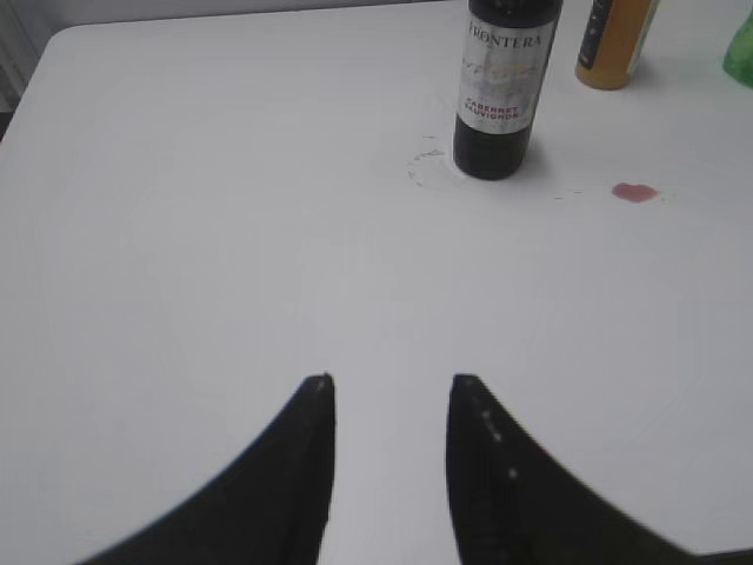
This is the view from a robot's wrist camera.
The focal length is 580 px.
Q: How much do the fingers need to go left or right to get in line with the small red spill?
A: 19.2 cm right, more or less.
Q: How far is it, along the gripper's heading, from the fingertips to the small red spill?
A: 33.8 cm ahead.
